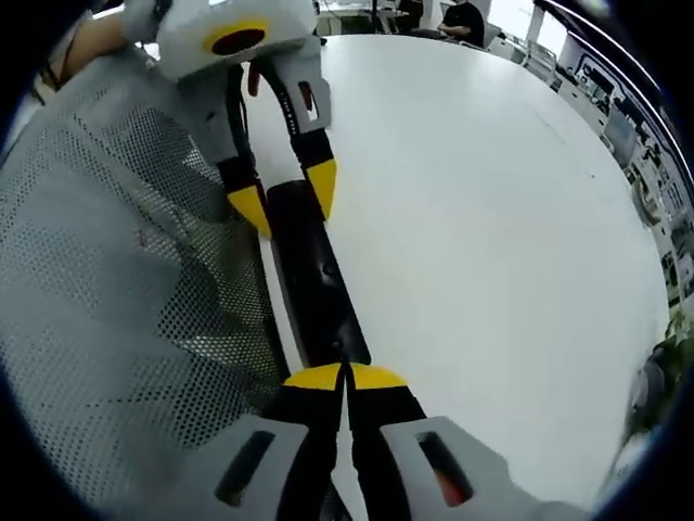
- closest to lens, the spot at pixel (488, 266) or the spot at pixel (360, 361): the spot at pixel (360, 361)
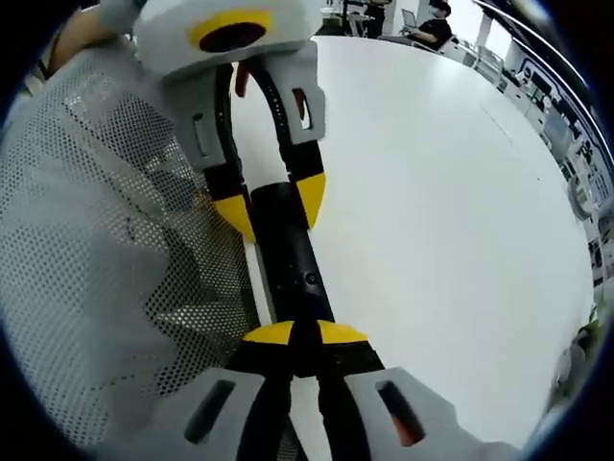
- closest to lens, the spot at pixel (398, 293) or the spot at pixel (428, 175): the spot at pixel (398, 293)
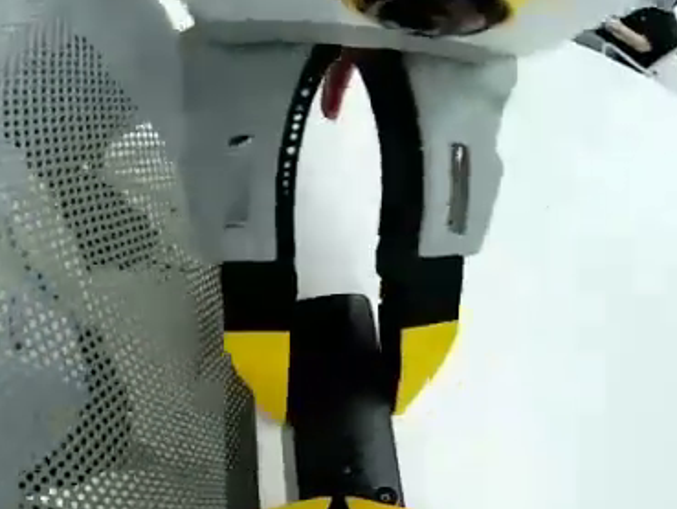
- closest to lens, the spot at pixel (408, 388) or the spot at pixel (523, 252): the spot at pixel (408, 388)
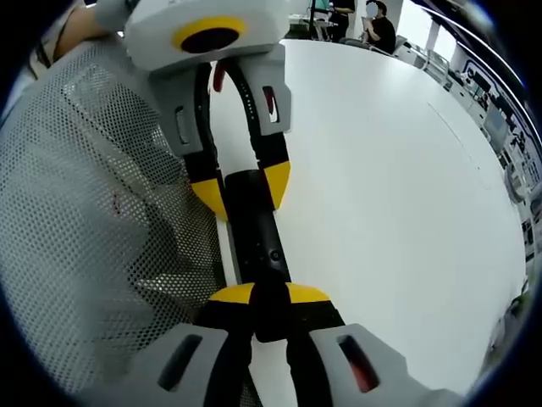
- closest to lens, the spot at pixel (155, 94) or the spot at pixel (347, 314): the spot at pixel (155, 94)
